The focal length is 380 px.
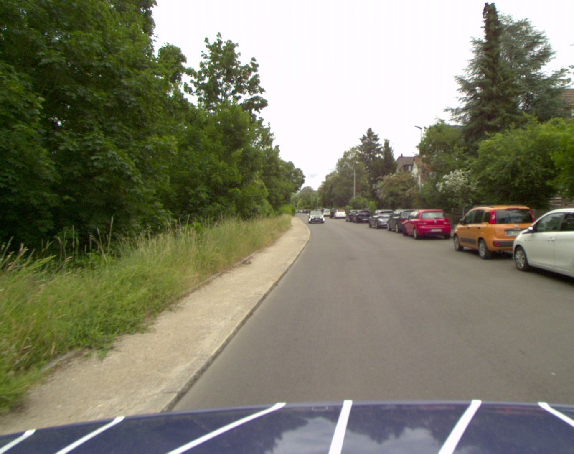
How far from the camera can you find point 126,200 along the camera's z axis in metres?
12.3

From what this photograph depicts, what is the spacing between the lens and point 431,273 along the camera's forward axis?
895 centimetres

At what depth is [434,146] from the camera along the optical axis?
25475mm

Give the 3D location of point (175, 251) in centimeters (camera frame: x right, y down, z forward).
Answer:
(-246, 56, 941)

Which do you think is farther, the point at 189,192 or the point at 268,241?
the point at 189,192

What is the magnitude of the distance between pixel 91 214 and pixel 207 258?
3.79m

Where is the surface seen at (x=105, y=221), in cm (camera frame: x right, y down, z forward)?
(-469, -18, 1114)

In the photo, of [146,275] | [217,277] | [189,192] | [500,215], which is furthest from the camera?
[189,192]

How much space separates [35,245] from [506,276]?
38.6ft

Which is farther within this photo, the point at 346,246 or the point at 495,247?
the point at 346,246

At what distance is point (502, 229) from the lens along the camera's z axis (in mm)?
9558

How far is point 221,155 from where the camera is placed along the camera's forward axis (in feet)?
69.2

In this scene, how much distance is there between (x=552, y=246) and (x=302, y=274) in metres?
5.83

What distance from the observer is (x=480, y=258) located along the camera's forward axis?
33.2ft

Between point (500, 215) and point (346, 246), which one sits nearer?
point (500, 215)

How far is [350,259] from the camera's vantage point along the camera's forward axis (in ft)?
39.7

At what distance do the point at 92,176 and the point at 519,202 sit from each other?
1650 cm

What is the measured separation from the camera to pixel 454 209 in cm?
2186

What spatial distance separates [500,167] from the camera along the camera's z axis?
15.5 meters

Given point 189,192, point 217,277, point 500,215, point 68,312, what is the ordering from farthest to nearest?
point 189,192
point 500,215
point 217,277
point 68,312

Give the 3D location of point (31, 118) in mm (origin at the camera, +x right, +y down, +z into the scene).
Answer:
(-5487, -2423, 9376)

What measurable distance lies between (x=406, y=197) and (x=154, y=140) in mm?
28798

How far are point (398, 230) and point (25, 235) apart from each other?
1786 cm
